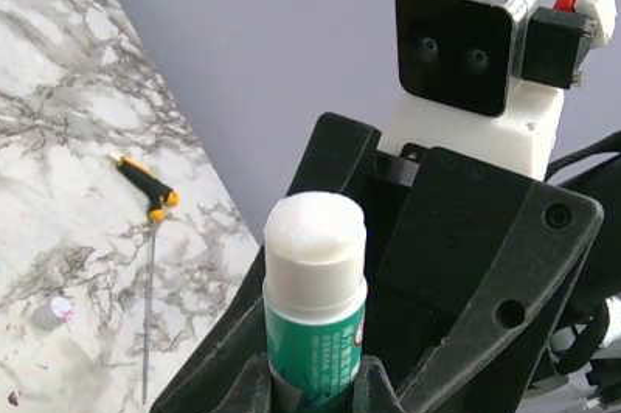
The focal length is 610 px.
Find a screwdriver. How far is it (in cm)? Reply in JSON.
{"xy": [160, 196], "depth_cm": 64.5}
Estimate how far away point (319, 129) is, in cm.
20.4
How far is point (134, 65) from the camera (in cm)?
72.8
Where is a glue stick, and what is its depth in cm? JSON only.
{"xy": [315, 230], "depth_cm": 10.1}
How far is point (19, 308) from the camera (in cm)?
44.4
